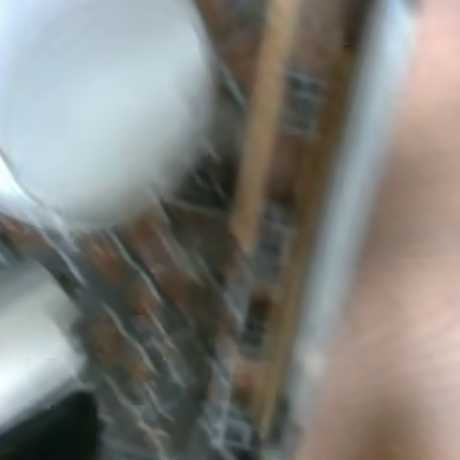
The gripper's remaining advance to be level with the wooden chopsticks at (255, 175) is 180 millimetres.
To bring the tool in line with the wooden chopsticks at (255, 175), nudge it left.
